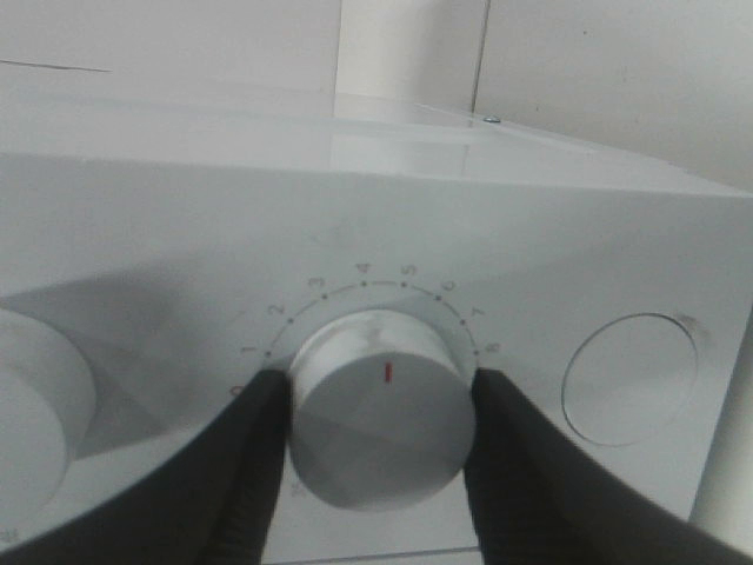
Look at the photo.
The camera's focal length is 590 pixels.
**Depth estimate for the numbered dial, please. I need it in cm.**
Approx. 10.9 cm.

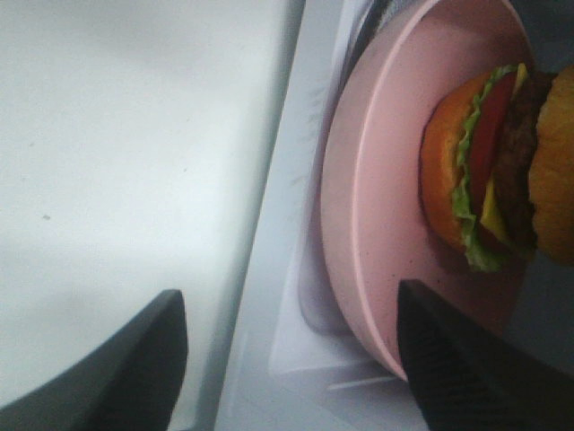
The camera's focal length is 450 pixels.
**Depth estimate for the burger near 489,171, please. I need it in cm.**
Approx. 23.9 cm.

